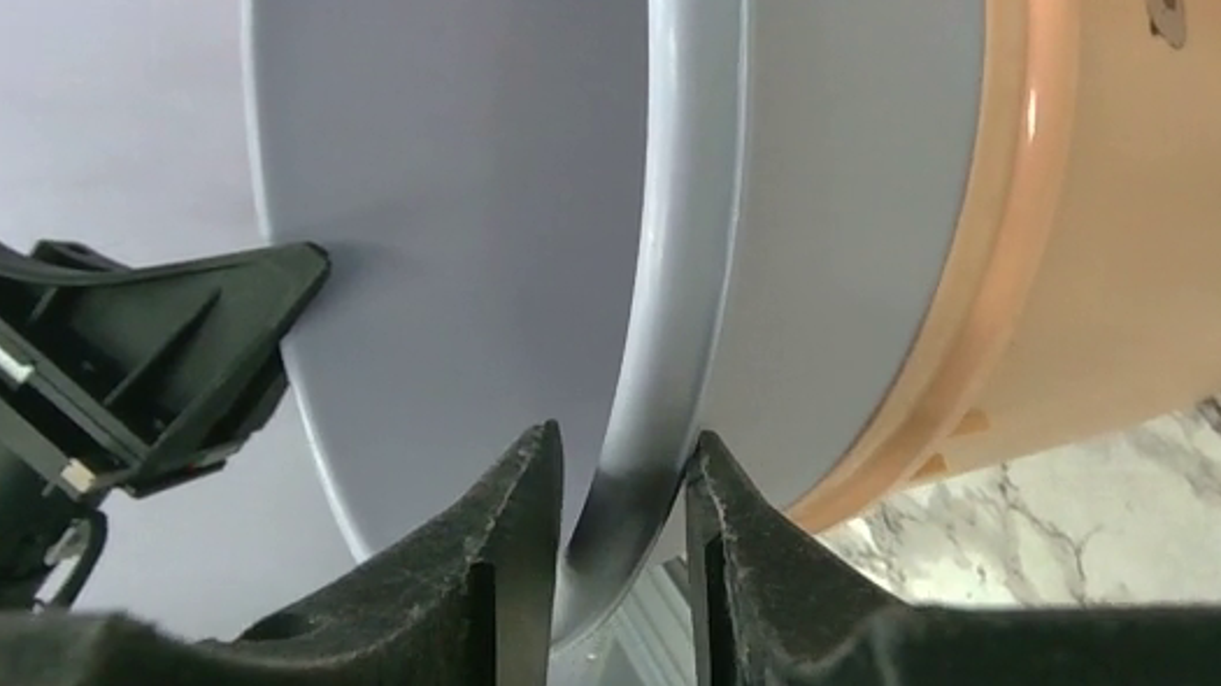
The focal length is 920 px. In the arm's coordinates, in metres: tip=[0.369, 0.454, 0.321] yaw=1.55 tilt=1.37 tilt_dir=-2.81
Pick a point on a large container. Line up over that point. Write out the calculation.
Large container: at (905, 124)
Where the gripper would land: (799, 463)
Error right in the picture ≈ 0.039 m
Error up in the picture ≈ 0.050 m
Picture right, in the arm's axes = (cos(yaw), sin(yaw)) = (cos(1.55), sin(1.55)) = (0.021, 1.000)
Picture up, in the arm's axes = (-sin(yaw), cos(yaw)) = (-1.000, 0.021)
Move = error right · picture right + error up · picture up = 0.039 · (0.021, 1.000) + 0.050 · (-1.000, 0.021) = (-0.049, 0.040) m
New position = tip + move = (0.369, 0.454) + (-0.049, 0.040) = (0.320, 0.494) m
Distance to move = √((-0.049)² + 0.040²) = 0.063 m
Lined up already (within 0.02 m)? 0.063 ≥ 0.02, so no
